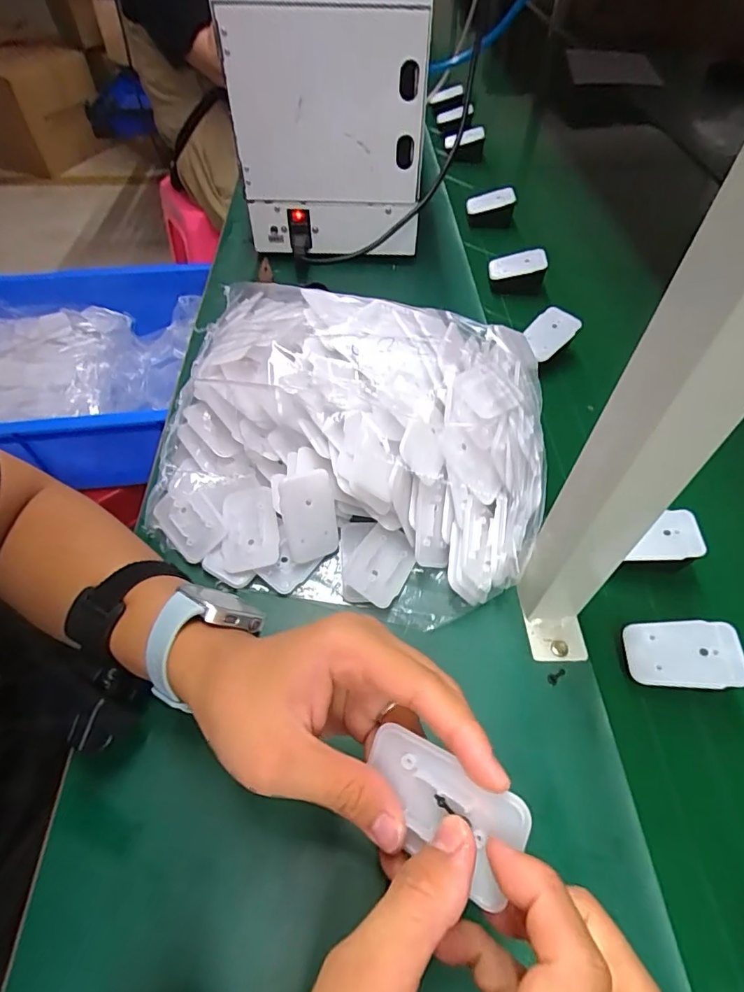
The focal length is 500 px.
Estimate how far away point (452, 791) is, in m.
0.20
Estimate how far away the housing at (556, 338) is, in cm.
54.1
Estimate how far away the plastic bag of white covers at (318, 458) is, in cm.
42.4
